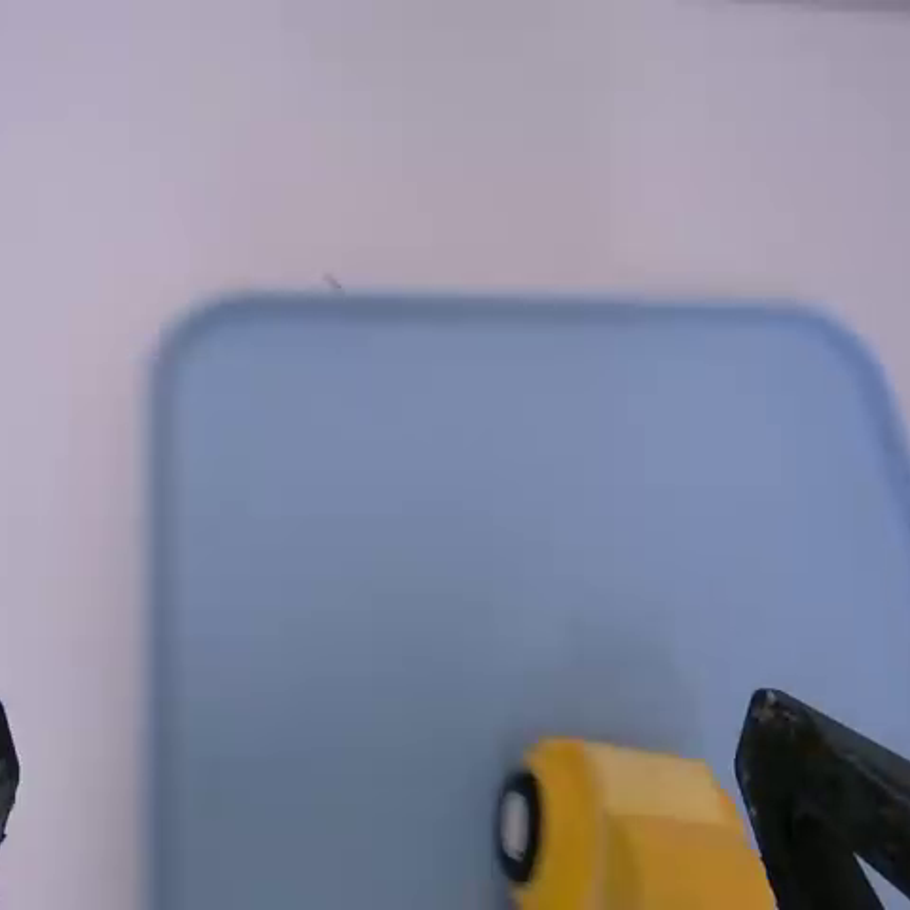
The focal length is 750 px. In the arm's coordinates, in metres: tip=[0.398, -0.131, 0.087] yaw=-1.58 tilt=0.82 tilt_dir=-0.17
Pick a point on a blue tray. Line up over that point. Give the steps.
Blue tray: at (408, 512)
Where the gripper would land: (307, 738)
Offset right in the image ≈ 0.030 m
Offset up in the image ≈ 0.068 m
Image right, in the arm's axes = (cos(yaw), sin(yaw)) = (cos(-1.58), sin(-1.58)) = (-0.009, -1.000)
Image up, in the arm's axes = (-sin(yaw), cos(yaw)) = (1.000, -0.009)
Move = offset right × image right + offset up × image up = 0.030 × (-0.009, -1.000) + 0.068 × (1.000, -0.009) = (0.068, -0.031) m
New position = tip + move = (0.398, -0.131) + (0.068, -0.031) = (0.466, -0.162) m
Length of the move = √(0.068² + (-0.031)²) = 0.075 m
Lined up before the move (within 0.02 m)? 0.075 ≥ 0.02, so no
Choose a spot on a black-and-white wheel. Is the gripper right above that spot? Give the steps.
Black-and-white wheel: at (520, 827)
Where the gripper would land: (307, 738)
Offset right in the image ≈ 0.055 m
Offset up in the image ≈ -0.021 m
Image right, in the arm's axes = (cos(yaw), sin(yaw)) = (cos(-1.58), sin(-1.58)) = (-0.009, -1.000)
Image up, in the arm's axes = (-sin(yaw), cos(yaw)) = (1.000, -0.009)
Move = offset right × image right + offset up × image up = 0.055 × (-0.009, -1.000) + (-0.021) × (1.000, -0.009) = (-0.021, -0.055) m
New position = tip + move = (0.398, -0.131) + (-0.021, -0.055) = (0.377, -0.186) m
Length of the move = √((-0.021)² + (-0.055)²) = 0.059 m
Lined up (within 0.02 m)? 0.059 ≥ 0.02, so no
